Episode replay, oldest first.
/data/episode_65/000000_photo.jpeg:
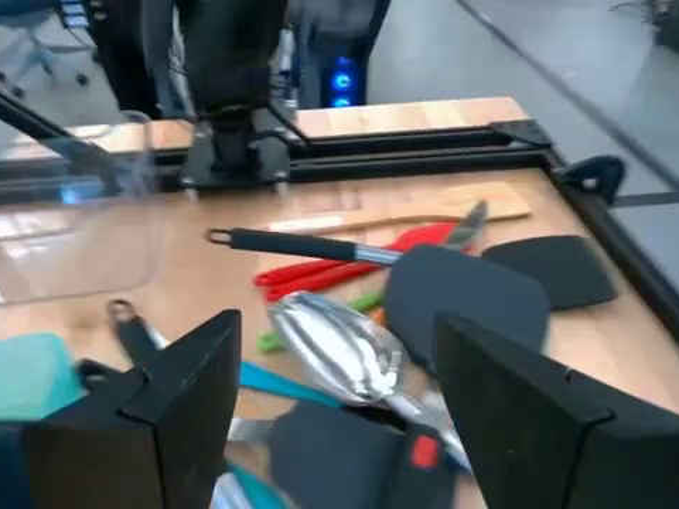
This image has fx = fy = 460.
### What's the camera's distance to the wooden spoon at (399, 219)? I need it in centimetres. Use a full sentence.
Measured from the camera, the wooden spoon at (399, 219) is 50.0 centimeters away.

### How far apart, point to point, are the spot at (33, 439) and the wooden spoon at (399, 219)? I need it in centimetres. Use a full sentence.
The spot at (33, 439) and the wooden spoon at (399, 219) sit about 47.7 centimeters from each other.

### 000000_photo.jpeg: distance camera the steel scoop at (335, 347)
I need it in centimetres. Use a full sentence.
The picture puts the steel scoop at (335, 347) at a depth of 34.0 centimeters.

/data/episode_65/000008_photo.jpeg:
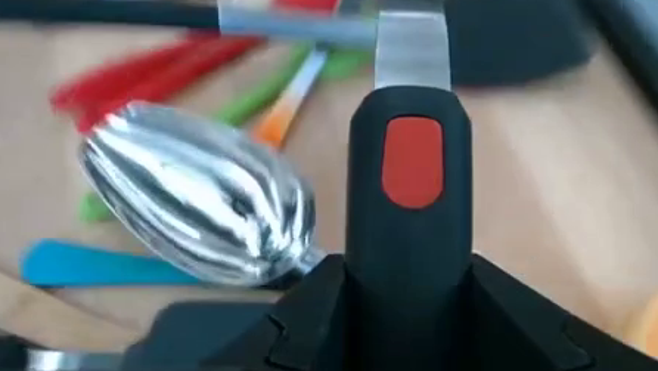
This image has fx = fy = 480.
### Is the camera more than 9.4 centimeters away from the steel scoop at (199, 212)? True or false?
true

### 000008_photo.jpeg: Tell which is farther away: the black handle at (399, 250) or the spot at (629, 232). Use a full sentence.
Checking the black handle at (399, 250) against the spot at (629, 232), the farther from the camera turns out to be the spot at (629, 232).

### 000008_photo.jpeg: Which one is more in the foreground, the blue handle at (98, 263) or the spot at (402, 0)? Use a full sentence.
In the depth comparison of the blue handle at (98, 263) and the spot at (402, 0), the closer one is the spot at (402, 0).

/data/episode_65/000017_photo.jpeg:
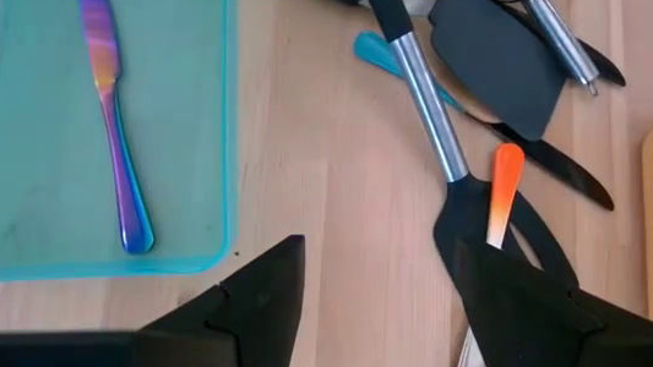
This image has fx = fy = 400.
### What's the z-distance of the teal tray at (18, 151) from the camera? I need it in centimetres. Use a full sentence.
The picture puts the teal tray at (18, 151) at a depth of 28.6 centimeters.

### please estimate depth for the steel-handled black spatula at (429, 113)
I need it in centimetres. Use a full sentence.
Along the camera's viewing axis, the steel-handled black spatula at (429, 113) is 26.1 centimeters out.

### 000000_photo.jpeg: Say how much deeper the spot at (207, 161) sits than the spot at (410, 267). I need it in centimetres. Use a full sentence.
Relative to the camera, the spot at (207, 161) is deeper than the spot at (410, 267) by 14.9 centimeters.

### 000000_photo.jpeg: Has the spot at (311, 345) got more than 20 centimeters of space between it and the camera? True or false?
true

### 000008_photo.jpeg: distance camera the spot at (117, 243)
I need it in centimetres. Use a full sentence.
The picture puts the spot at (117, 243) at a depth of 24.9 centimeters.

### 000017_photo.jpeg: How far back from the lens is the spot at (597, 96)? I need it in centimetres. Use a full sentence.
The camera is separated from the spot at (597, 96) by 30.5 centimeters.

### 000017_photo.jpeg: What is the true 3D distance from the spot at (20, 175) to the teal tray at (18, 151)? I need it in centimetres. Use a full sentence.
A straight line from the spot at (20, 175) to the teal tray at (18, 151) would be 1.8 centimeters long.

